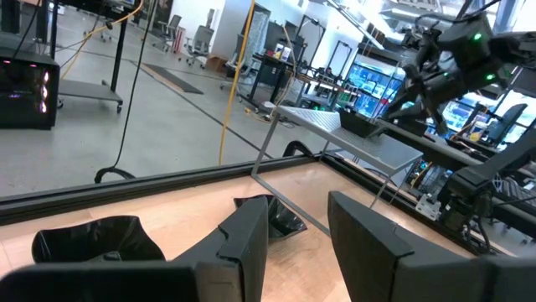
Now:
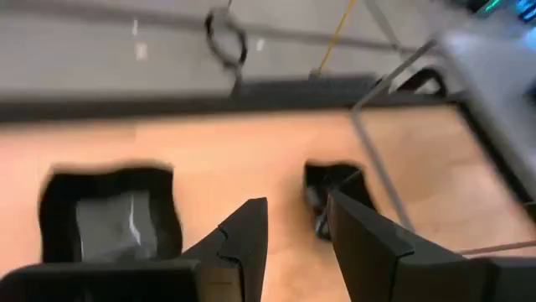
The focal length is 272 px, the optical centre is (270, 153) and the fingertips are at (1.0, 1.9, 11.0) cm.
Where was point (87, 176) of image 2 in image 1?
[64, 229]
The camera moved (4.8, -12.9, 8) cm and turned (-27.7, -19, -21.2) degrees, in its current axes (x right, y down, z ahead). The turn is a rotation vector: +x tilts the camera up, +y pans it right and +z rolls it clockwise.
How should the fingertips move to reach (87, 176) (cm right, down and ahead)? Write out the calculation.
In image 1: (64, 229)
Lens distortion: small
Without the rotation = (64, 229) rotated by (27.7, 19, 21.2) degrees = (187, 40)
Shift in y = 40 − 176 = -136 px
Pixels from centre = 40 − 153 = -113 px
Depth = (focal length × move down − pixels from centre × move ahead) ÷ shift = (272 × (-12.9) − (-113) × 8) ÷ (-136) = (-3508.8 − (-904)) ÷ (-136) = -2604.8 ÷ (-136) = 19.2 cm
Right of the camera ≈ -13.1 cm
Down from the camera ≈ 1.6 cm
From the fingertips = (right, down, depth) − fingertips = (-13.1, 1.6, 19.2) − (1.0, 1.9, 11.0) = (-14.1, -0.3, 8.2) cm
Between the fingers? no
